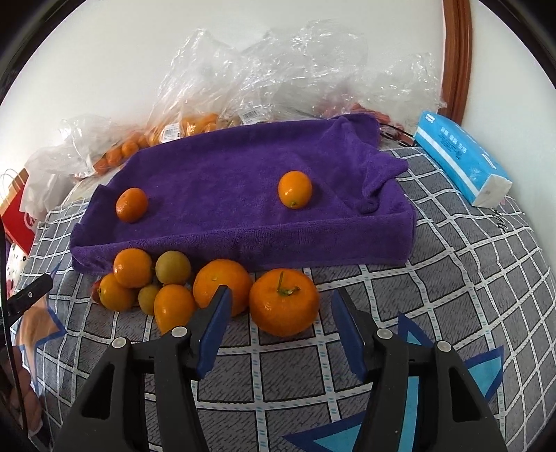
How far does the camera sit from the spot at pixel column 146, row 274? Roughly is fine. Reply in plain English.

The spot at pixel column 146, row 274 lies at roughly 130 millimeters from the camera.

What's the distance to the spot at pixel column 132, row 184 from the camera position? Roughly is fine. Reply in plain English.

From where the picture was taken, the spot at pixel column 132, row 184 is about 243 millimeters away.

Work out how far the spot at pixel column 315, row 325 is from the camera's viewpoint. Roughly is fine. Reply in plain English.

From the lens, the spot at pixel column 315, row 325 is about 129 millimeters away.

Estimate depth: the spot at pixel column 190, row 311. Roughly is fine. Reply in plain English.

The spot at pixel column 190, row 311 has a depth from the camera of 122 millimeters.

